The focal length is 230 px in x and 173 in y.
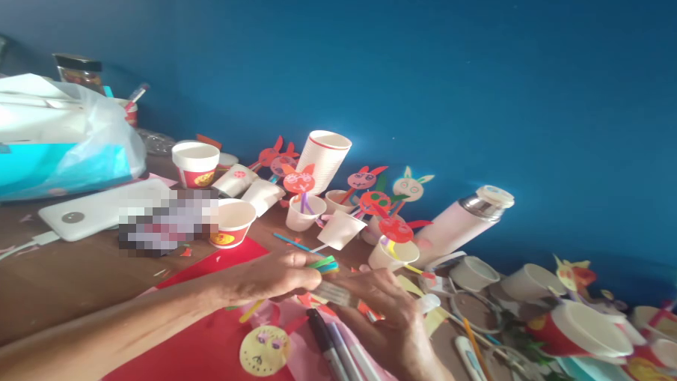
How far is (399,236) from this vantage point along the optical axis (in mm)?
374

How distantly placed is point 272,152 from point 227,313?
35.0cm

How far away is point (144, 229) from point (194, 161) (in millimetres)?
163

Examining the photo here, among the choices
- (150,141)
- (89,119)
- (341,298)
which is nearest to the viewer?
(341,298)

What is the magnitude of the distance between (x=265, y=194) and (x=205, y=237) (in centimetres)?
13.1

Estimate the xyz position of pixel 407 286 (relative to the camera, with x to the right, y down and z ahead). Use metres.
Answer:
(0.117, 0.217, 0.426)

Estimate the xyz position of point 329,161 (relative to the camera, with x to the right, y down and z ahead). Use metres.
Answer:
(-0.015, -0.065, 0.395)

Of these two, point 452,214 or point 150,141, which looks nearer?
point 452,214

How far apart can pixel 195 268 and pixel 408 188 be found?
37.6 centimetres

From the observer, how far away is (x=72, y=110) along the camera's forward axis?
32.1 cm

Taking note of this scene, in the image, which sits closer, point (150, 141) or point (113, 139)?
point (113, 139)

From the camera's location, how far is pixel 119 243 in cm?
30.9

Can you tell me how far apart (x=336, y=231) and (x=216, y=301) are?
23.2 centimetres

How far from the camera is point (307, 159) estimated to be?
0.392m

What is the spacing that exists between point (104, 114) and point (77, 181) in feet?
0.460

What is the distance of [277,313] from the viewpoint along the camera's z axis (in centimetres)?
31.6

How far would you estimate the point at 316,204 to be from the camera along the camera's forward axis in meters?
0.442

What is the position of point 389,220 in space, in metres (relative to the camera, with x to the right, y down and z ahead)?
(0.076, 0.059, 0.368)

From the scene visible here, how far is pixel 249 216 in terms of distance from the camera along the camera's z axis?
35.8 cm

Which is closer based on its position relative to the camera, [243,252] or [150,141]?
[243,252]

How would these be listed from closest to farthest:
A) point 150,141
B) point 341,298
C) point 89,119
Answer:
point 341,298 → point 89,119 → point 150,141

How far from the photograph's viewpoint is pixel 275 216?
456 millimetres

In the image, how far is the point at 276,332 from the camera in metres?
0.296
